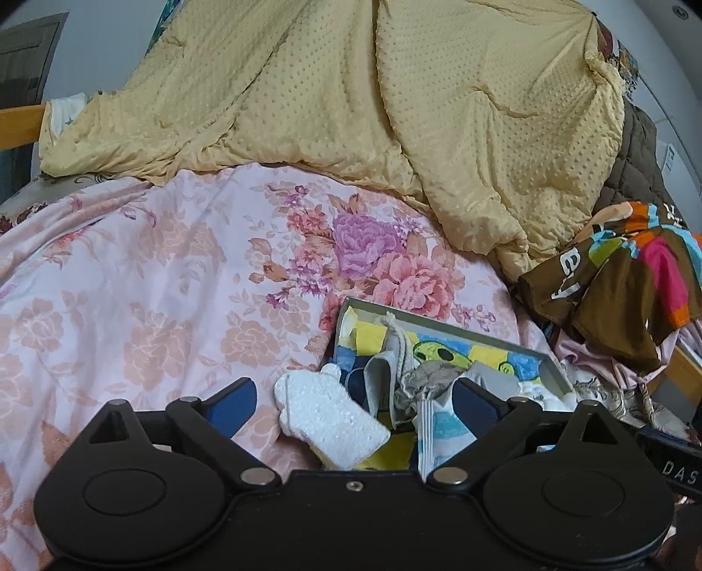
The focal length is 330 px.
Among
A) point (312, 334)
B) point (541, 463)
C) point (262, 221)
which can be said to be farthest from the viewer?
point (262, 221)

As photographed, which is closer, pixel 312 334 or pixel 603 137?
pixel 312 334

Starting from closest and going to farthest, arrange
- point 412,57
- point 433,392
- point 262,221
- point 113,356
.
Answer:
point 113,356 < point 433,392 < point 262,221 < point 412,57

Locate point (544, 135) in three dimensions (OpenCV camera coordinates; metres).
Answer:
(0.477, -0.425, 0.649)

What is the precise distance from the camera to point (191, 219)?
364 millimetres

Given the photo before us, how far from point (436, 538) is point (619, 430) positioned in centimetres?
6.7

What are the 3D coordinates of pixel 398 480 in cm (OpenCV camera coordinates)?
(0.9, 3.6, 6.0)

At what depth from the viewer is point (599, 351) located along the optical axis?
0.454 meters

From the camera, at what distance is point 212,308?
0.312 m

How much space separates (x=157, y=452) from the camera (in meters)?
0.060

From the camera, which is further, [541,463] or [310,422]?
[310,422]

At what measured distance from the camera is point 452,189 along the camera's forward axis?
0.564m

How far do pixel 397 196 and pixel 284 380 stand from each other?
0.446 metres

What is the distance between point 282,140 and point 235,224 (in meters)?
0.205

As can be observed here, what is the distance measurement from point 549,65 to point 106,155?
1.138 metres

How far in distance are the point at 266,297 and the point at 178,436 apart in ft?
0.973

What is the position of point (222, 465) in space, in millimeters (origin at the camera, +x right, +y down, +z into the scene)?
(-29, 36, 62)

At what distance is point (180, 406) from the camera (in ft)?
0.287

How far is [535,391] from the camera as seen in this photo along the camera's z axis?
12.46 inches

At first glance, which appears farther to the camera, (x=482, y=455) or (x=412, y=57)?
(x=412, y=57)

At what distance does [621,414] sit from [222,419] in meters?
0.549

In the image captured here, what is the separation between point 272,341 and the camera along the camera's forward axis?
318mm

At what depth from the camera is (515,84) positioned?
0.706 metres
